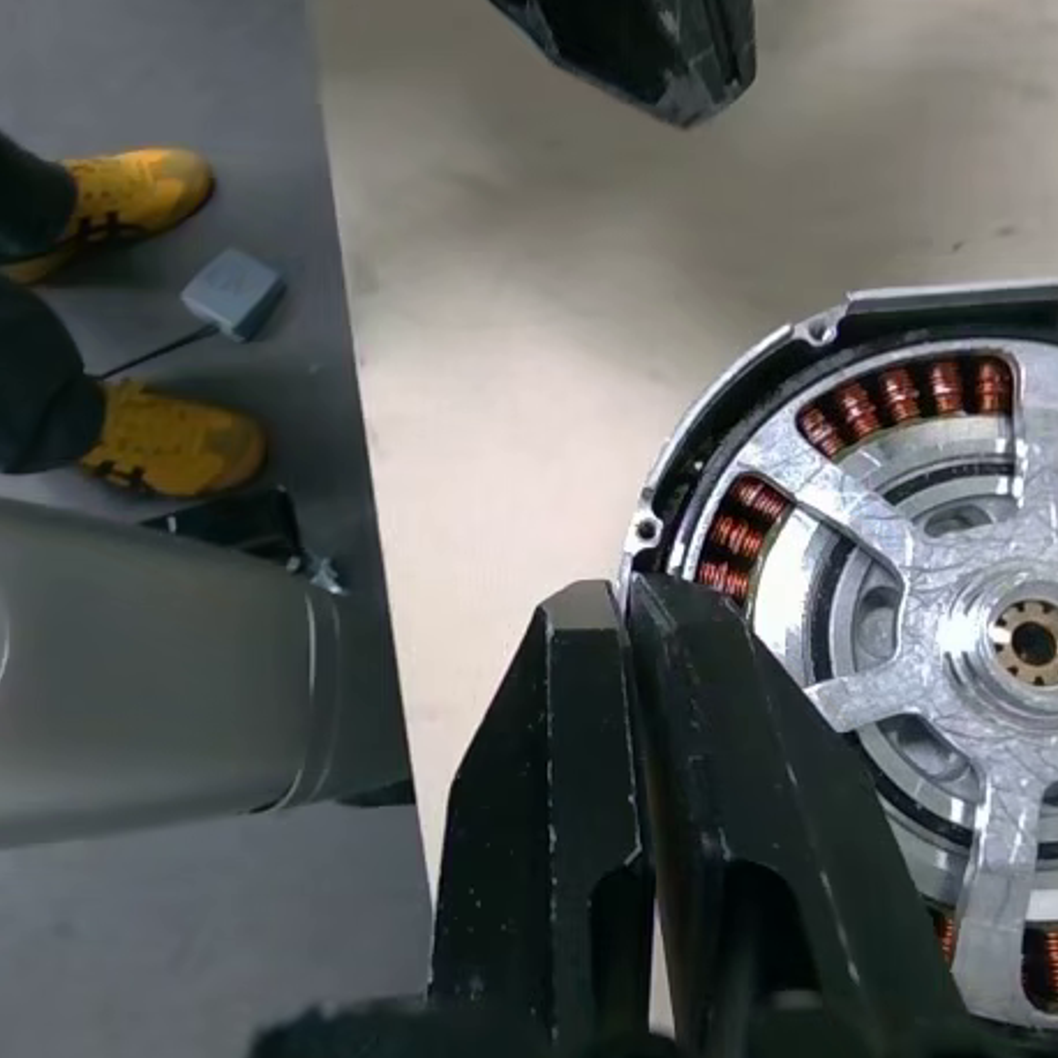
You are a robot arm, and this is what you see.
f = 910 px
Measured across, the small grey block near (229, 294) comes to 0.08 m.
